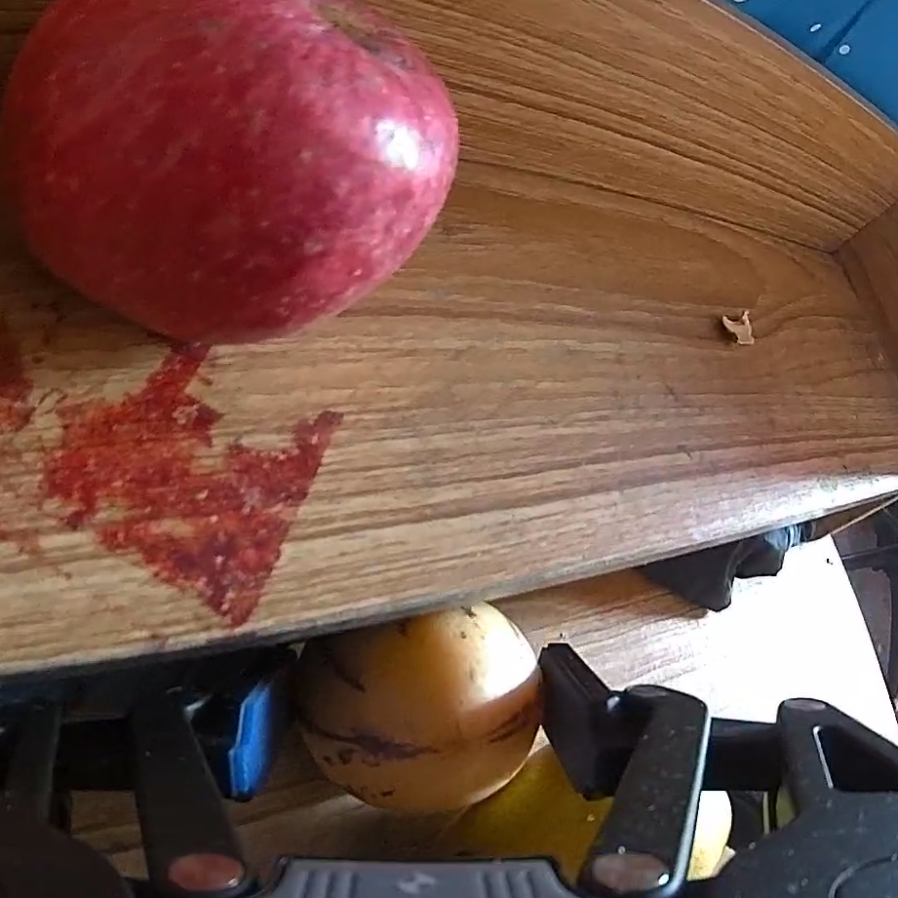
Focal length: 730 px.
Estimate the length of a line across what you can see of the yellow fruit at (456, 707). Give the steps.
Real size ≈ 4.3 cm
Edge pixels: (305, 742), (539, 689)
Apparent size = √((539 - 305)² + (742 - 689)²) = 240 px
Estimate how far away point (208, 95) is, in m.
0.071
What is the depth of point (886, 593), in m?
1.468
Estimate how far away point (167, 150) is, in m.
0.073
